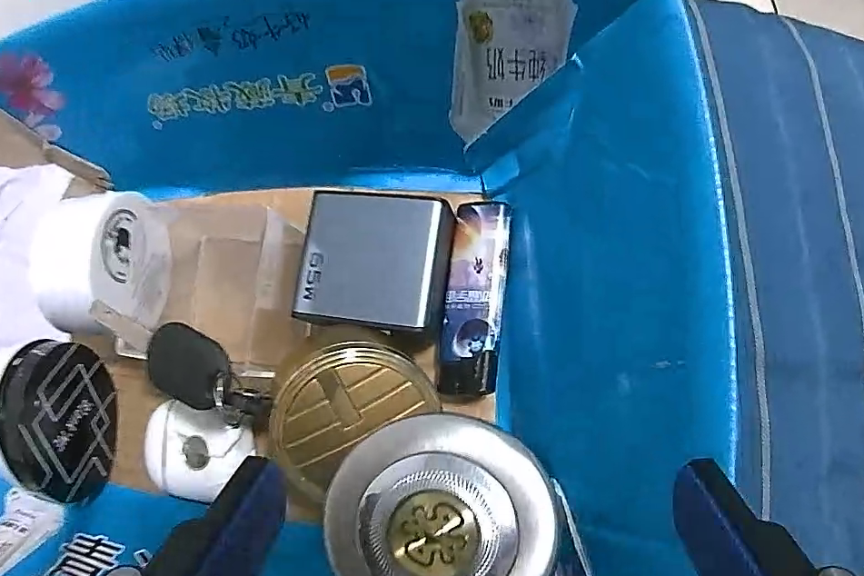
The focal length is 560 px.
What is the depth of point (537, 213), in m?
0.21
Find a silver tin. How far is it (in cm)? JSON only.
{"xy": [441, 524], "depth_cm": 13.8}
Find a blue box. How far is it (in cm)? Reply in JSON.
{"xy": [664, 259], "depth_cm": 14.6}
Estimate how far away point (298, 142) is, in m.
0.23
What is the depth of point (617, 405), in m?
0.16
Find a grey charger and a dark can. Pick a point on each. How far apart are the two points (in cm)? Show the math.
Grey charger: pixel (372, 268), depth ≈ 20.7 cm
Dark can: pixel (473, 295), depth ≈ 21.7 cm
Offset across the image ≈ 3.9 cm
Depth offset = 21.7 − 20.7 = 1.0 cm
Straight-line distance = √(offset across the image² + depth offset²) = √(3.9² + 1.0²) = 4.0 cm
